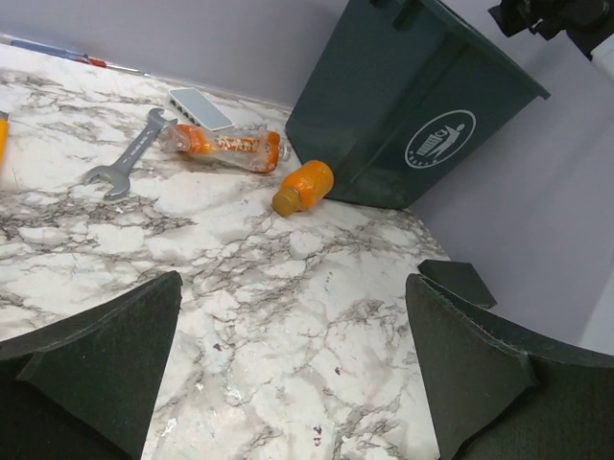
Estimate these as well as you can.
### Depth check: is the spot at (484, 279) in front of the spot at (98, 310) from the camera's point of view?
no

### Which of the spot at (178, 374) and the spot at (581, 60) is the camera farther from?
the spot at (581, 60)

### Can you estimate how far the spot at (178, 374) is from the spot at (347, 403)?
19.6 cm

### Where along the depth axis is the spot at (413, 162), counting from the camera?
67.4 cm

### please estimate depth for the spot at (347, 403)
43.3 cm

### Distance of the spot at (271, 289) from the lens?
48.2 cm

